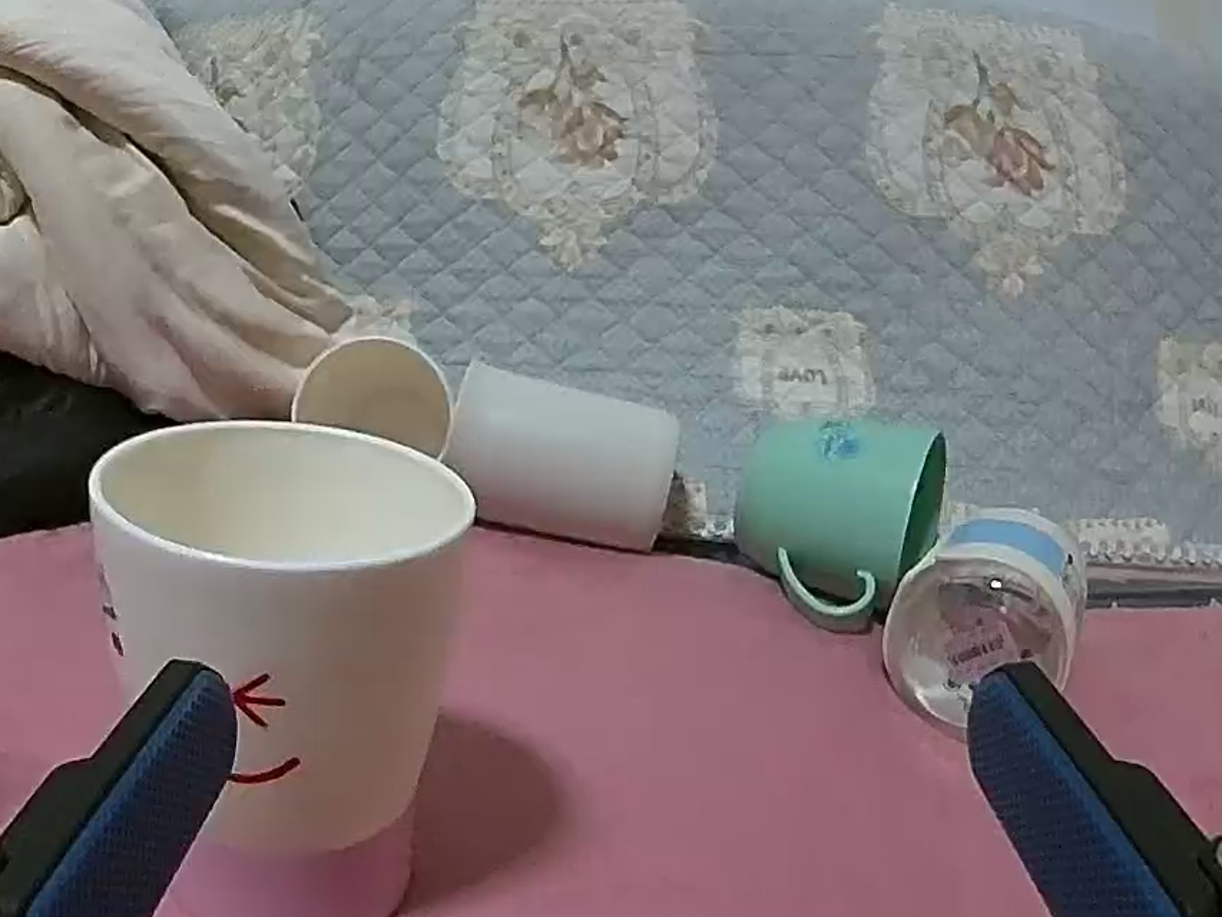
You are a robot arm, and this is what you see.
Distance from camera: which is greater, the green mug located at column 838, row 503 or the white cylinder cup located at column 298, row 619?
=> The green mug.
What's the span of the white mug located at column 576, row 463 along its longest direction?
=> 10.7 cm.
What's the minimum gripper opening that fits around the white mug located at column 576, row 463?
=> 7.1 cm.
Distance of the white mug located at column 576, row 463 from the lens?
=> 42.0 cm.
